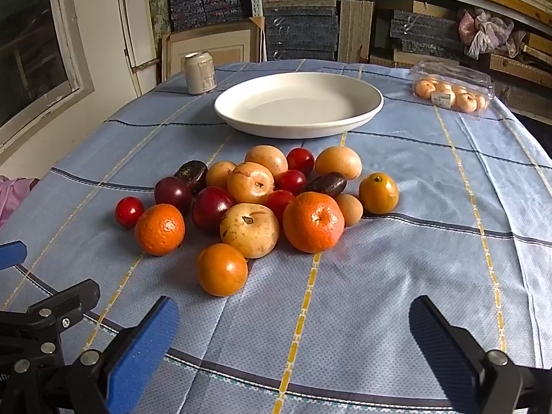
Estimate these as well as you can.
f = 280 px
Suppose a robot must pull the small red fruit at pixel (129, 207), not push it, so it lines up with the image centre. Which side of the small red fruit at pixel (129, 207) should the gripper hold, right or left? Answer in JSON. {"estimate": "right"}
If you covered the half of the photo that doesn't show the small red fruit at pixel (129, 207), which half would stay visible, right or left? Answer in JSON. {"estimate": "left"}
